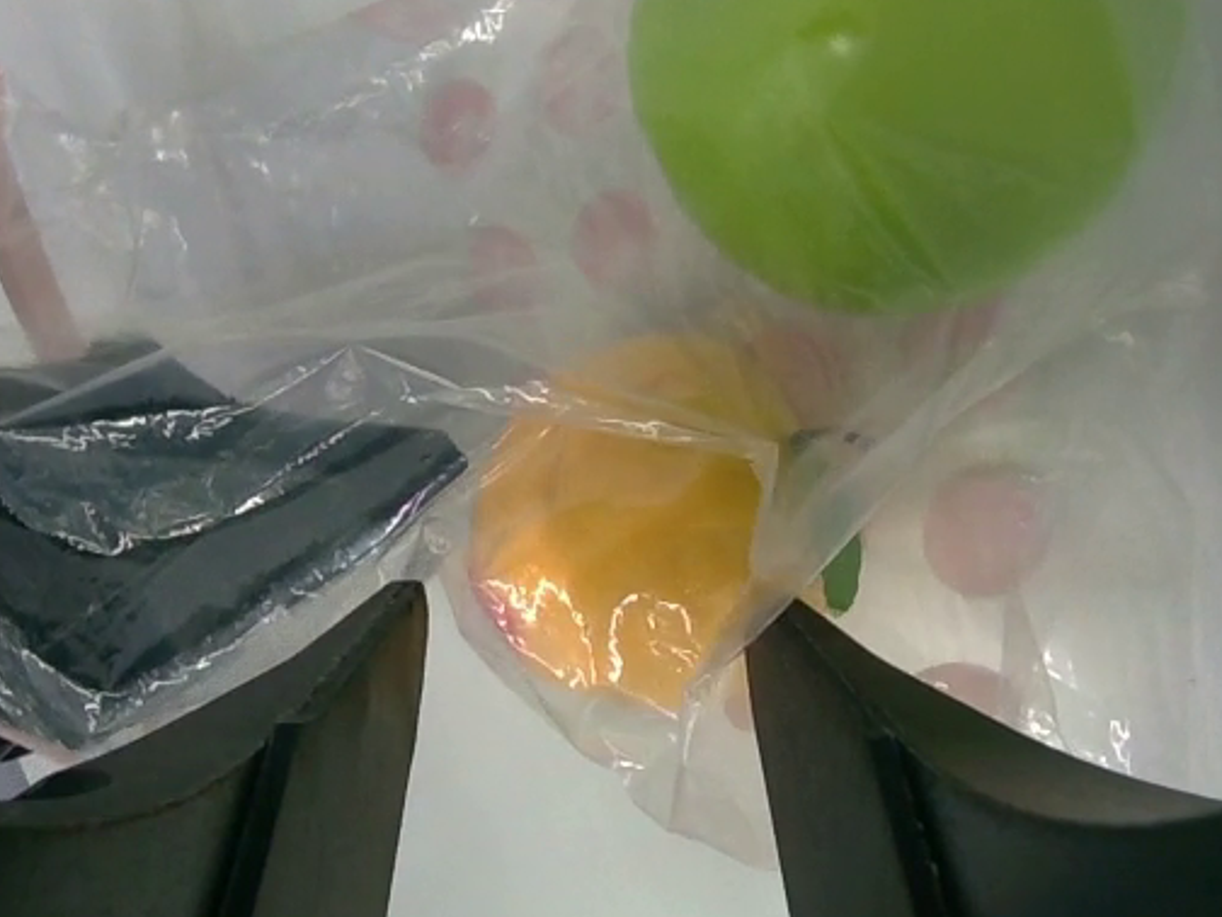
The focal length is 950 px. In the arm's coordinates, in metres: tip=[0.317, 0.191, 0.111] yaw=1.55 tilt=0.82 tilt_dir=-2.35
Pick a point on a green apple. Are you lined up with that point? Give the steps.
Green apple: pixel (900, 86)
Spot straight below the gripper: (707, 528)
Error right in the picture ~ 0.016 m
Error up in the picture ~ 0.077 m
Picture right, in the arm's axes = (cos(yaw), sin(yaw)) = (cos(1.55), sin(1.55)) = (0.021, 1.000)
Picture up, in the arm's axes = (-sin(yaw), cos(yaw)) = (-1.000, 0.021)
Move = error right * picture right + error up * picture up = 0.016 * (0.021, 1.000) + 0.077 * (-1.000, 0.021) = (-0.077, 0.018) m
Target = tip + move = (0.317, 0.191) + (-0.077, 0.018) = (0.240, 0.209) m
Length of the move = sqrt((-0.077)**2 + 0.018**2) = 0.079 m
Lined up (within 0.02 m)? 0.079 >= 0.02, so no
